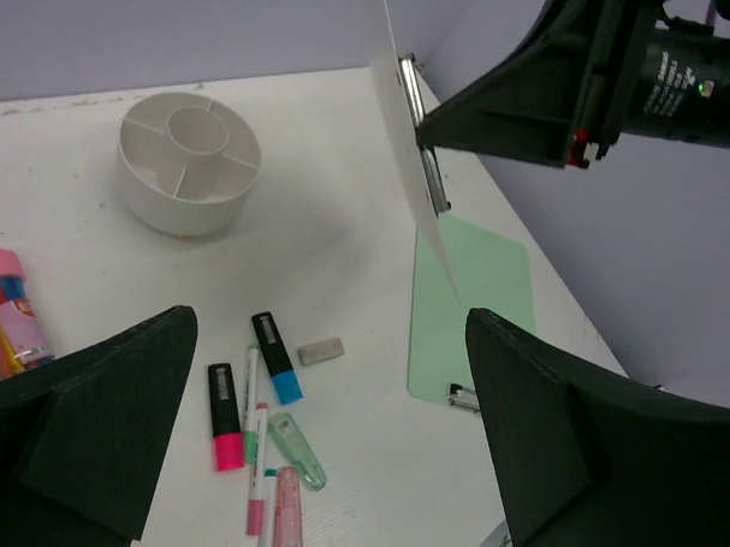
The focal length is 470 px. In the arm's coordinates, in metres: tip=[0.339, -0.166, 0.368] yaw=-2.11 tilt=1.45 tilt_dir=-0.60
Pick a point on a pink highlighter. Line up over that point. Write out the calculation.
Pink highlighter: at (288, 493)
Spot straight below the gripper: (178, 469)
Offset right in the image ≈ 0.106 m
Offset up in the image ≈ -0.017 m
Image right, in the arm's axes = (cos(yaw), sin(yaw)) = (cos(-2.11), sin(-2.11)) = (-0.513, -0.858)
Image up, in the arm's axes = (-sin(yaw), cos(yaw)) = (0.858, -0.513)
Move = offset right * image right + offset up * image up = 0.106 * (-0.513, -0.858) + (-0.017) * (0.858, -0.513) = (-0.069, -0.082) m
Goal = tip + move = (0.339, -0.166) + (-0.069, -0.082) = (0.270, -0.248) m
Distance to move = sqrt((-0.069)^2 + (-0.082)^2) = 0.107 m
Lined up before moving (within 0.02 m)? 0.107 >= 0.02, so no
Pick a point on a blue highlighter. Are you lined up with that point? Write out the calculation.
Blue highlighter: at (268, 337)
Spot straight below the gripper: (178, 469)
Offset right in the image ≈ 0.071 m
Offset up in the image ≈ 0.139 m
Image right, in the arm's axes = (cos(yaw), sin(yaw)) = (cos(-2.11), sin(-2.11)) = (-0.513, -0.858)
Image up, in the arm's axes = (-sin(yaw), cos(yaw)) = (0.858, -0.513)
Move = offset right * image right + offset up * image up = 0.071 * (-0.513, -0.858) + 0.139 * (0.858, -0.513) = (0.083, -0.132) m
Goal = tip + move = (0.339, -0.166) + (0.083, -0.132) = (0.422, -0.298) m
Distance to move = sqrt(0.083^2 + (-0.132)^2) = 0.156 m
Lined up (within 0.02 m)? 0.156 >= 0.02, so no
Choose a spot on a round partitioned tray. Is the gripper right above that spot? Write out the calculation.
Round partitioned tray: at (189, 153)
Spot straight below the gripper: (178, 469)
Offset right in the image ≈ -0.054 m, ignoring height (the point only appears right of the landing spot because of the viewpoint)
Offset up in the image ≈ 0.272 m
Image right, in the arm's axes = (cos(yaw), sin(yaw)) = (cos(-2.11), sin(-2.11)) = (-0.513, -0.858)
Image up, in the arm's axes = (-sin(yaw), cos(yaw)) = (0.858, -0.513)
Move = offset right * image right + offset up * image up = -0.054 * (-0.513, -0.858) + 0.272 * (0.858, -0.513) = (0.261, -0.093) m
Goal = tip + move = (0.339, -0.166) + (0.261, -0.093) = (0.600, -0.259) m
Distance to move = sqrt(0.261^2 + (-0.093)^2) = 0.277 m
Lined up (within 0.02 m)? 0.277 >= 0.02, so no
